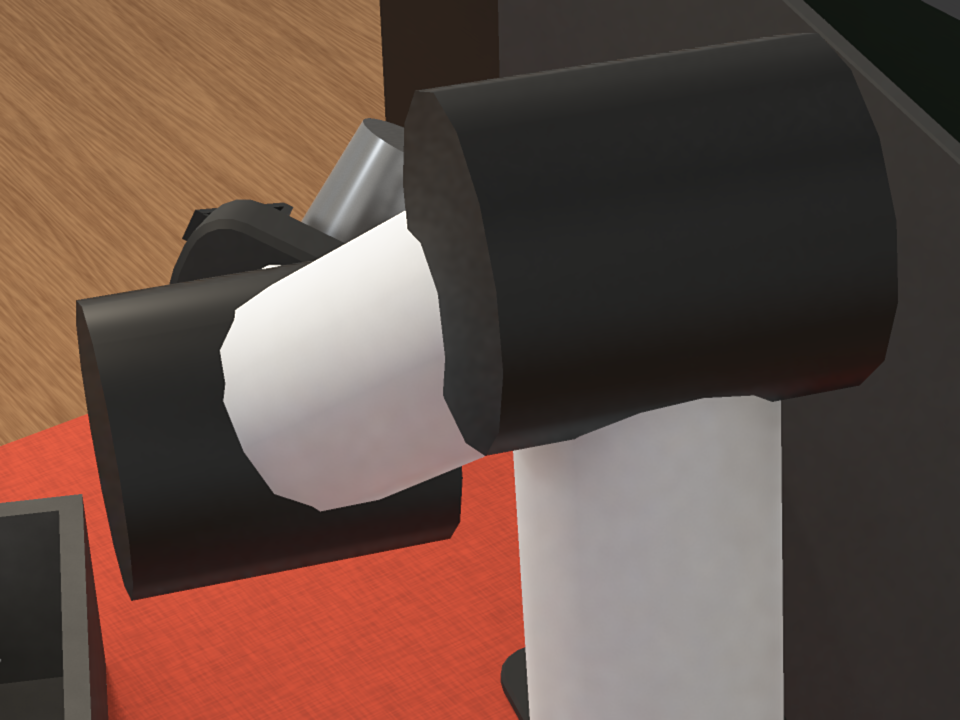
The point at (577,493) vs the point at (150,717), which is nearer the lens?
Answer:
The point at (577,493)
What's the depth to the point at (210,297)? Give it in feet.
Answer:
~2.7 ft
What's the camera's distance to the point at (63,628)? Give it in feet.
Answer:
~4.2 ft
What distance separates the point at (505,490) from the camera? Give it in feet.
Answer:
~5.1 ft
